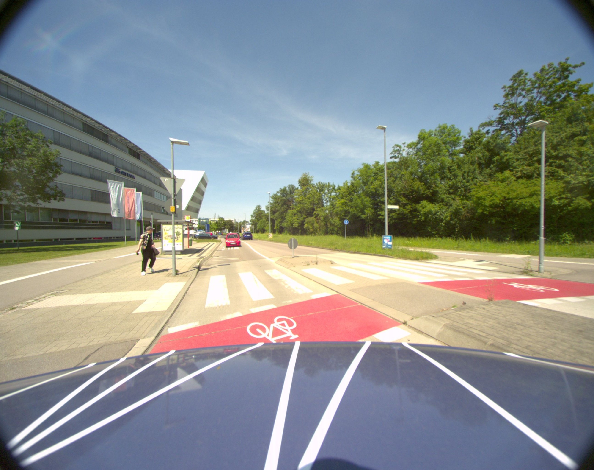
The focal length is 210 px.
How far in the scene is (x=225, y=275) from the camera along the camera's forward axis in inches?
336

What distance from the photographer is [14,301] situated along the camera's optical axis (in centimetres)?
508

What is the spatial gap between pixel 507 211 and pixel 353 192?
64.1 feet

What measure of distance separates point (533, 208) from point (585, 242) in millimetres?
3547

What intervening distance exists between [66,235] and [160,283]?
33.4 m

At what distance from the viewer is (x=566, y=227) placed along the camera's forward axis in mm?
13639

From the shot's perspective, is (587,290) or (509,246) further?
(509,246)

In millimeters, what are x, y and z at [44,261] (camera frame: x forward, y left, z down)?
(11420, 13904, 1343)

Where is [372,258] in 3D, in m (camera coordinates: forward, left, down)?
(13.56, -4.85, 1.36)

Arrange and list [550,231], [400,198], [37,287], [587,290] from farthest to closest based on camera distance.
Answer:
[400,198], [550,231], [37,287], [587,290]

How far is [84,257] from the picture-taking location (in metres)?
13.7

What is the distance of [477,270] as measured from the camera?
8749mm

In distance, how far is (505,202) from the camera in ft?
50.3

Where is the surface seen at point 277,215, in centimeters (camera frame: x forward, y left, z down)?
(6995, 693, -739)

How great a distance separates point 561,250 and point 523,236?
15.6ft

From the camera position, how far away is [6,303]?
501 centimetres

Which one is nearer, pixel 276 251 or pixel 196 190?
pixel 276 251

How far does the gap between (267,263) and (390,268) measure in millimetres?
6240

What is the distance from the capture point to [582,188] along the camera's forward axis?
41.1ft

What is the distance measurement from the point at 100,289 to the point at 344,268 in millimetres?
8613

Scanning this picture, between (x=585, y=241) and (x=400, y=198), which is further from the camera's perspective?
(x=400, y=198)

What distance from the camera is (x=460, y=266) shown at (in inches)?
388

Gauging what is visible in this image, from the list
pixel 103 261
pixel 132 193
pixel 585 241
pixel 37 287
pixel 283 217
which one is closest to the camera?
pixel 37 287
